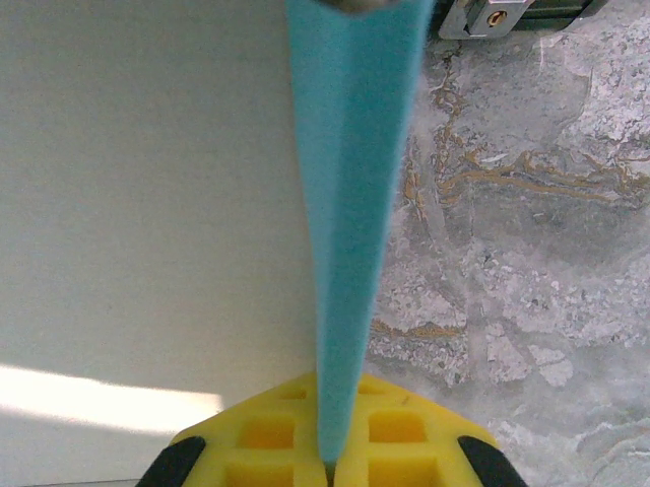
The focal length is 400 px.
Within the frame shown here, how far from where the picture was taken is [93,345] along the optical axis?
0.123 m

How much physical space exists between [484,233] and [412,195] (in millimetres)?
29

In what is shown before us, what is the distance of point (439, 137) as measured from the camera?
147 millimetres

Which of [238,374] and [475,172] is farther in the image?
[475,172]

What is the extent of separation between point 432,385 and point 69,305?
0.391ft

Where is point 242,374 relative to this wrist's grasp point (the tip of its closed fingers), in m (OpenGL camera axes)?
(-0.028, -0.006, -0.032)

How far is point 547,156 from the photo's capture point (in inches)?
5.89

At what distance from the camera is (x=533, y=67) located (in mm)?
157

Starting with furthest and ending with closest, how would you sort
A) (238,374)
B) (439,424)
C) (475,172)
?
(475,172) > (238,374) > (439,424)

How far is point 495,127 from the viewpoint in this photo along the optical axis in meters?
0.150

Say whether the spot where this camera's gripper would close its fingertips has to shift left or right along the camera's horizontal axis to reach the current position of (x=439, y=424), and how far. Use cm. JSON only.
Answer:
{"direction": "right", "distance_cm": 1.8}

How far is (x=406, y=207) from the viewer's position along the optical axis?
14.1 cm

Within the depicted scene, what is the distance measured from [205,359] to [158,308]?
2.2 centimetres

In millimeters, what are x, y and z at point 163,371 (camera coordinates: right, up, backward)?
(-51, -40, -124)

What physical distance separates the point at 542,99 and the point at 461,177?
49 mm

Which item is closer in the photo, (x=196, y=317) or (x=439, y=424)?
(x=439, y=424)

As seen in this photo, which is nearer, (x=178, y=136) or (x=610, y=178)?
(x=178, y=136)

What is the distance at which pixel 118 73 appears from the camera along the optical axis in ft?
0.426

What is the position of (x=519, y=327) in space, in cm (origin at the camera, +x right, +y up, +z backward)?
(6.7, -2.9, -13.6)

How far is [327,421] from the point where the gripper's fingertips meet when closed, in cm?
3.5

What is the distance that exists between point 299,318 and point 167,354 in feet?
0.141

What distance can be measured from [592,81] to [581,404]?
4.88 inches

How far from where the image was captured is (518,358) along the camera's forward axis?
0.440 ft

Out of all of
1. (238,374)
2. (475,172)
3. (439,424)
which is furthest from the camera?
(475,172)

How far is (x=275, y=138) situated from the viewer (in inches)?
5.19

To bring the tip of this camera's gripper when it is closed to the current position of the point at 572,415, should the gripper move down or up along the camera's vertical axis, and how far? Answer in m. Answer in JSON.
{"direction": "down", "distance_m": 0.022}

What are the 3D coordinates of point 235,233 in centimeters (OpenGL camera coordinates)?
(-3.0, 0.3, -12.9)
